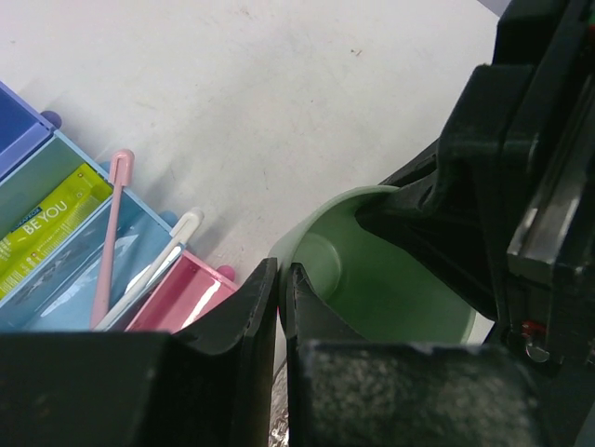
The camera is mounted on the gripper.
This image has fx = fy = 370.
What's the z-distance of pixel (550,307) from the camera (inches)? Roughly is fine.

3 inches

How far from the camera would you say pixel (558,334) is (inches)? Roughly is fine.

4 inches

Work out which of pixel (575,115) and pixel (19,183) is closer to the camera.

pixel (575,115)

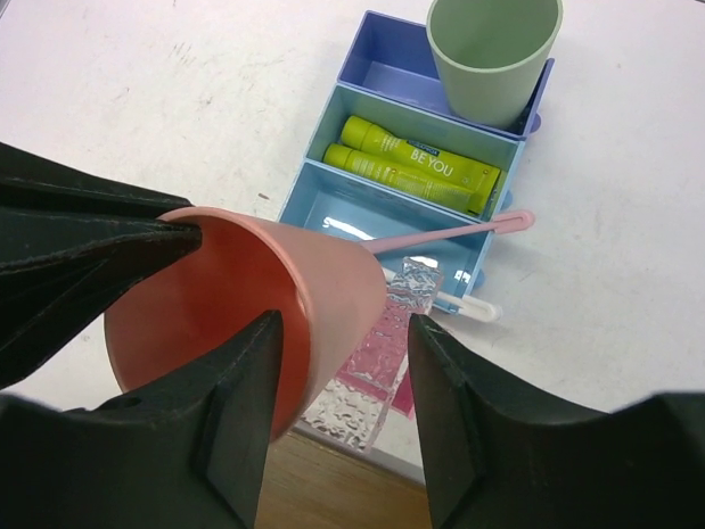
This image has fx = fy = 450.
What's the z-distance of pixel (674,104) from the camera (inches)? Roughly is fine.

17 inches

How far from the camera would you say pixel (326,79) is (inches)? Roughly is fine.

18 inches

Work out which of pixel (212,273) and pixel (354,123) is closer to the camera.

pixel (212,273)

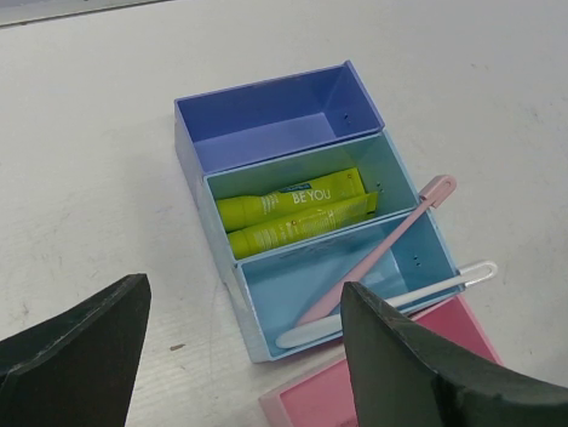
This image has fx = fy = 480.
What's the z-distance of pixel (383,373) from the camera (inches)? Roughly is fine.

4 inches

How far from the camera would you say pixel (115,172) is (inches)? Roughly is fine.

17 inches

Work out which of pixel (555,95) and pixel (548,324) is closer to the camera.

pixel (548,324)

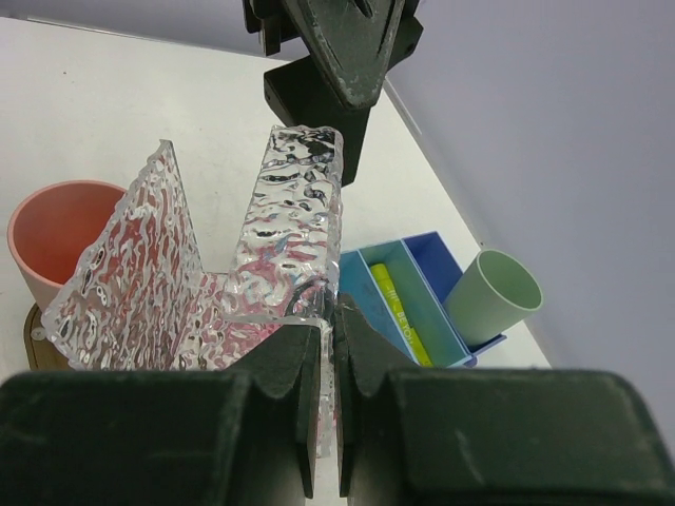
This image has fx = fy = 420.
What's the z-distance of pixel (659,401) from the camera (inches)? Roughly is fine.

22 inches

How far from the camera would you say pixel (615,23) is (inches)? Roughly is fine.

22 inches

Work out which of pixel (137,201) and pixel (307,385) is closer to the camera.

pixel (307,385)

